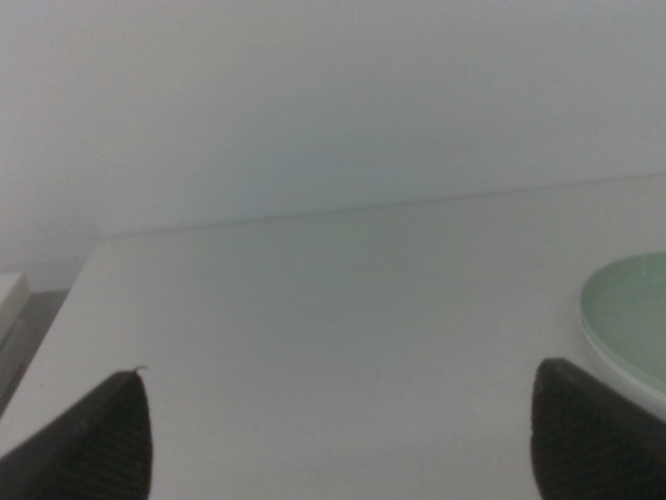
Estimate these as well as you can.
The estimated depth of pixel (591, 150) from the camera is 0.640 m.
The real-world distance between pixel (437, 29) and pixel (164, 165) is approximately 0.283 m.
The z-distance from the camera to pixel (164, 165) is 0.602 m.
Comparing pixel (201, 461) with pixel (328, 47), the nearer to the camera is pixel (201, 461).
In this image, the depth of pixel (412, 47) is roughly 0.570 m.
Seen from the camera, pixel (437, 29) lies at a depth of 0.564 m.
